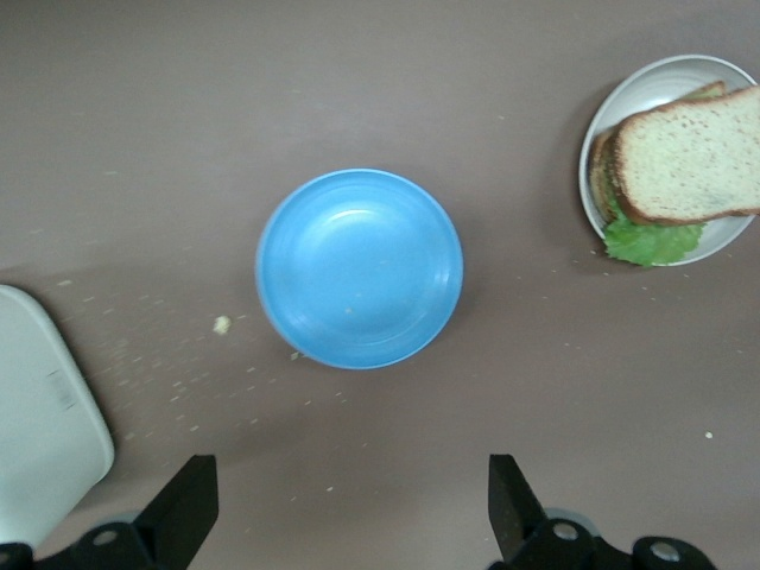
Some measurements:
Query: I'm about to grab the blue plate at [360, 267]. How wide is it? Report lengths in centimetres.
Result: About 20.1 centimetres.
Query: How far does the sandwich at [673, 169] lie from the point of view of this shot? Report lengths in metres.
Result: About 0.435 metres.
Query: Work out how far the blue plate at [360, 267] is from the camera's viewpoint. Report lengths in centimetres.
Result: About 46.4 centimetres.
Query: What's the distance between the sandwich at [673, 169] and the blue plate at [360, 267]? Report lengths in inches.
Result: About 12.4 inches.
